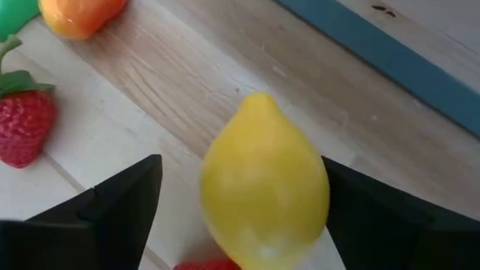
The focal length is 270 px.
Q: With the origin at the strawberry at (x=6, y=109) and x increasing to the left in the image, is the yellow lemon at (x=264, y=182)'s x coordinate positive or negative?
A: negative
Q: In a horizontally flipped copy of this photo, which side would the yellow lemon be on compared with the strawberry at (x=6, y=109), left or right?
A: left
